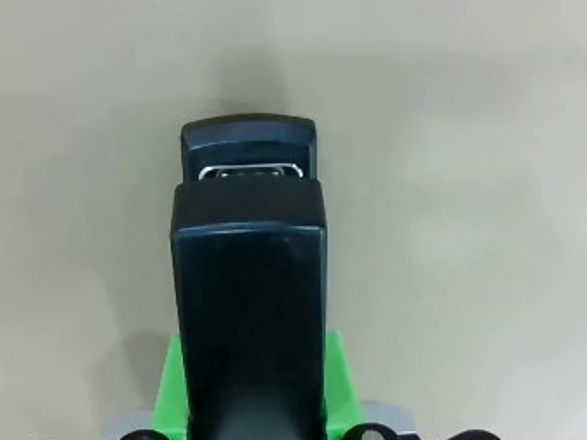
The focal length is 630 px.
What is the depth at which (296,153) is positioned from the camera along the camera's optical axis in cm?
13.9

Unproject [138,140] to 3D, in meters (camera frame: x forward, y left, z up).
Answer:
(0.161, 0.041, 0.021)

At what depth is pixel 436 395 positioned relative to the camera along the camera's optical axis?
193mm

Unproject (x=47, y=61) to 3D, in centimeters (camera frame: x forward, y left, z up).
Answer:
(15.3, 6.4, 4.1)

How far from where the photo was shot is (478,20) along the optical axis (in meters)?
0.157

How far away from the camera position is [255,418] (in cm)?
11.8

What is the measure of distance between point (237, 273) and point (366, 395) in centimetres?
10.3

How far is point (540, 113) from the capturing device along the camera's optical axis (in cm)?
16.6

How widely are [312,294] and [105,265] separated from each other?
8.5 cm

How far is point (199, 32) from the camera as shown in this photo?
0.503 ft

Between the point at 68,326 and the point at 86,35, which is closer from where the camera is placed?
the point at 86,35

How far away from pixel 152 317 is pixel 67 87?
6.9cm

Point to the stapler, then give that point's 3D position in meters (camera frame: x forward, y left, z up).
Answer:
[248, 289], at (0.107, 0.008, -0.012)

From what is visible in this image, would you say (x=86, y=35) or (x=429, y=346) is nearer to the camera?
(x=86, y=35)

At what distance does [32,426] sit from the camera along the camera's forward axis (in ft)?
0.618

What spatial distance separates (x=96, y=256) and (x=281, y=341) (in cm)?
8.1

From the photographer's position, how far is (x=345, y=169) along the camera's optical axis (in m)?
0.168

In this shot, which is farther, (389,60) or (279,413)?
(389,60)
